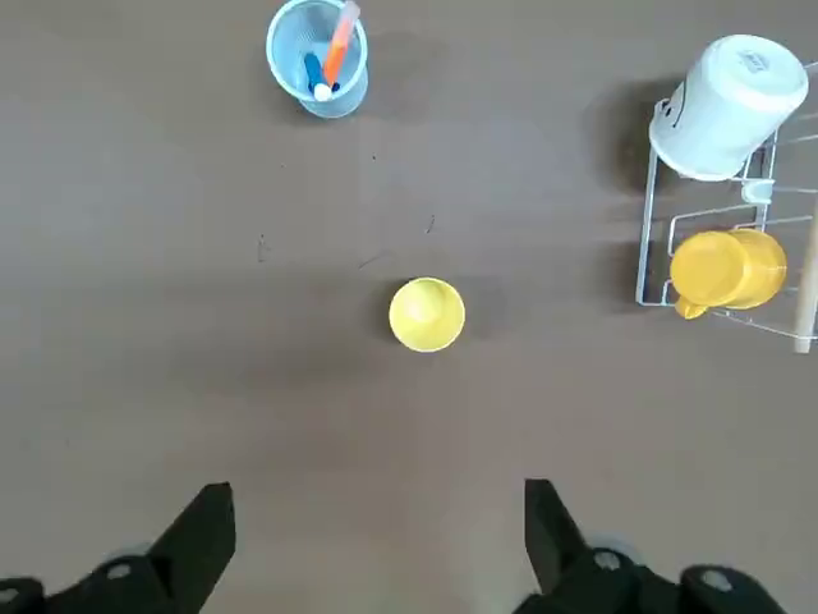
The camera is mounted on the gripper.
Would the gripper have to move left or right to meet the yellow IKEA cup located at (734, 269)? Right
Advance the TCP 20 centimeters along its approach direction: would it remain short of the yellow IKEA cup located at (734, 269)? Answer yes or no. Yes
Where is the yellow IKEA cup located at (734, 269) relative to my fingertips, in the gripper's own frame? Right: 28.0 centimeters, up: 5.8 centimeters, forward: 26.8 centimeters
